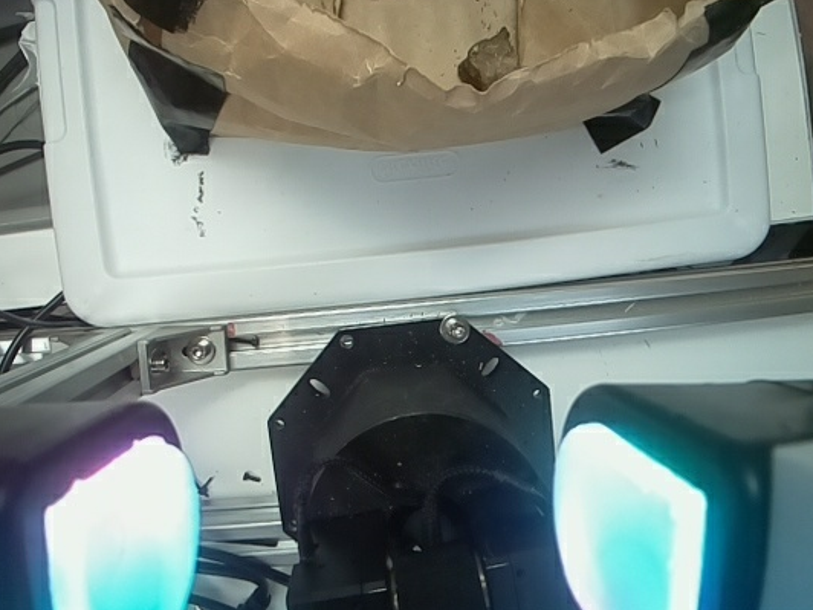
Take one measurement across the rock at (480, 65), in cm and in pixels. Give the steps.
Actual size ≈ 3.2 cm
Opposite edges: (460, 79), (512, 44)
Size in the image = √((512 − 460)² + (79 − 44)²) = 63 px
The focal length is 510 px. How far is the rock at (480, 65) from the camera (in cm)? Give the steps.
Distance from the camera = focal length × actual size ÷ size in the image = 510 × 3.2 ÷ 63 = 25.9 cm
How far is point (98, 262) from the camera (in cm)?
26.4
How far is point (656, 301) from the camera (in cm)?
26.7
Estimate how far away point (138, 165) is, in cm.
26.9
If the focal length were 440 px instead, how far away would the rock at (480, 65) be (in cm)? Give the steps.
Distance from the camera = focal length × actual size ÷ size in the image = 440 × 3.2 ÷ 63 = 22.3 cm
